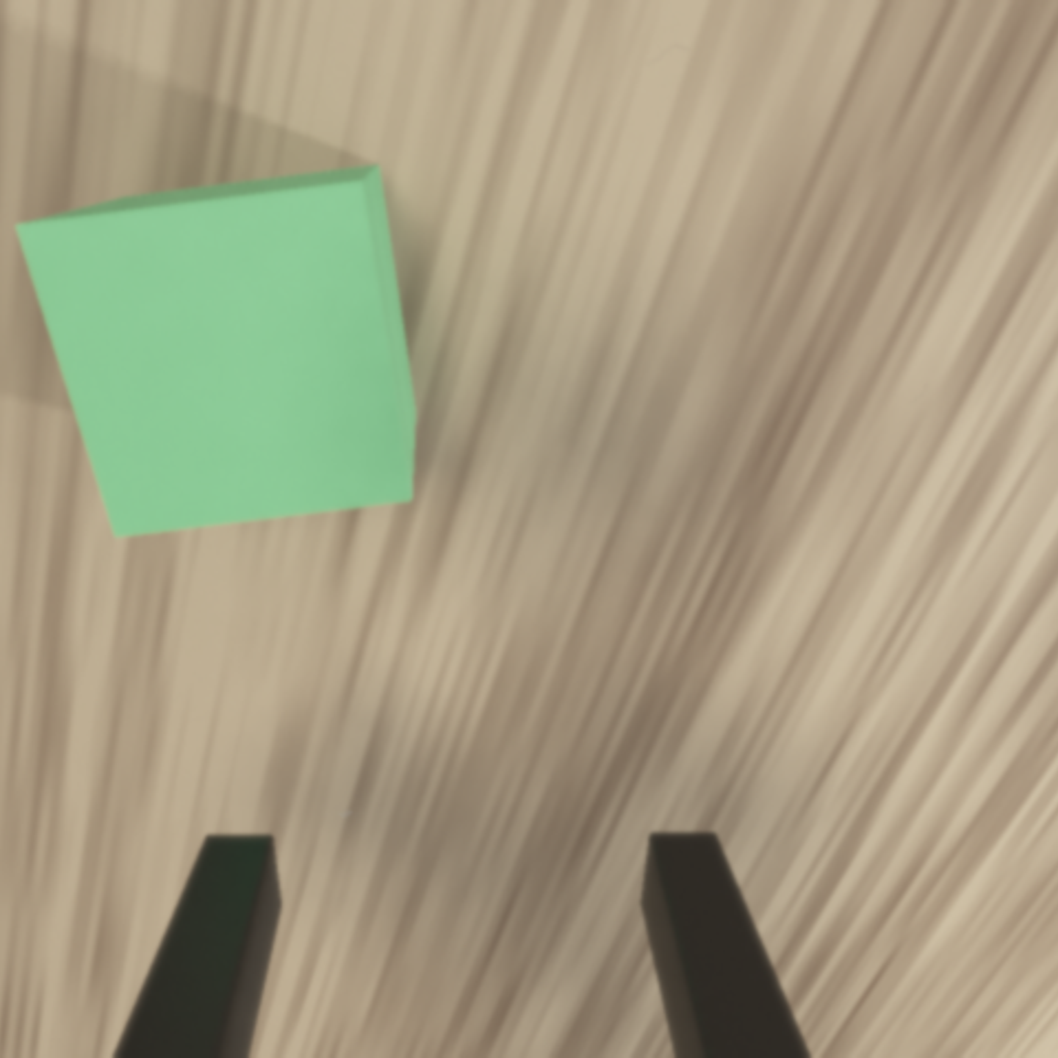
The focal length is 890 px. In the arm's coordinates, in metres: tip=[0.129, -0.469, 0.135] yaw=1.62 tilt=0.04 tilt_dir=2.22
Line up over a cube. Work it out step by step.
Cube: at (232, 349)
Going straight down, the gripper lands at: (449, 595)
Offset right in the image ≈ -0.025 m
Offset up in the image ≈ 0.051 m
Image right, in the arm's axes = (cos(yaw), sin(yaw)) = (cos(1.62), sin(1.62)) = (-0.049, 0.999)
Image up, in the arm's axes = (-sin(yaw), cos(yaw)) = (-0.999, -0.049)
Move = offset right × image right + offset up × image up = -0.025 × (-0.049, 0.999) + 0.051 × (-0.999, -0.049) = (-0.050, -0.027) m
Target = tip + move = (0.129, -0.469) + (-0.050, -0.027) = (0.079, -0.496) m
Length of the move = √((-0.050)² + (-0.027)²) = 0.057 m
Lined up before the move (within 0.02 m)? 0.057 ≥ 0.02, so no
